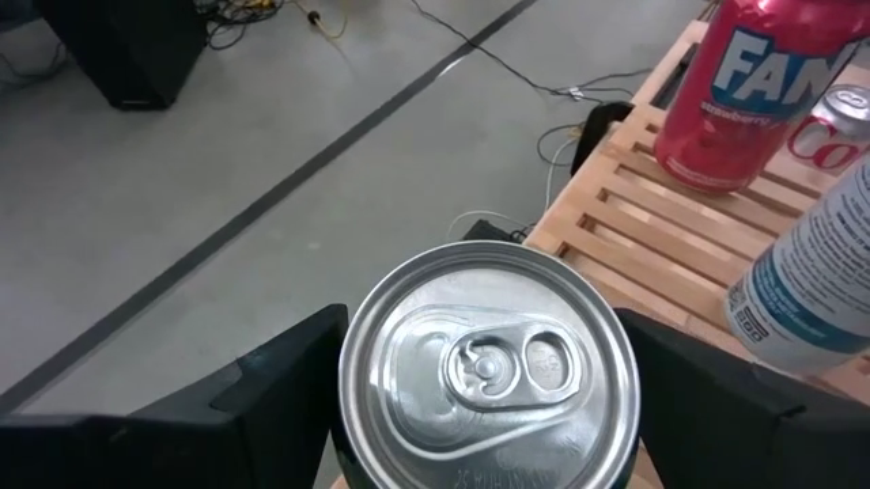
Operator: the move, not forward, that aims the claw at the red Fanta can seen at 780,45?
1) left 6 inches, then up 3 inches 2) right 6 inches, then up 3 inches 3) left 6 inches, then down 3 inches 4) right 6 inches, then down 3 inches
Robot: 2
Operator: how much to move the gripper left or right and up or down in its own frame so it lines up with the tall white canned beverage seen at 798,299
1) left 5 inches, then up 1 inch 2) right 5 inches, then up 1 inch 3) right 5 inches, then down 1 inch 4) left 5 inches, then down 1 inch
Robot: 3
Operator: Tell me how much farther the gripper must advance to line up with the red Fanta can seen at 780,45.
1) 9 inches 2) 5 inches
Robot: 2
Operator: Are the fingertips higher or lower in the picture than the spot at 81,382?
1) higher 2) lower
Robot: 1
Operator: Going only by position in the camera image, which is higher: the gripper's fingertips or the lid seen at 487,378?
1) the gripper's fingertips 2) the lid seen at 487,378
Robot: 1
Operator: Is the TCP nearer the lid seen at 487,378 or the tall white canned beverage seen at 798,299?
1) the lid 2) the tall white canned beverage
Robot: 1
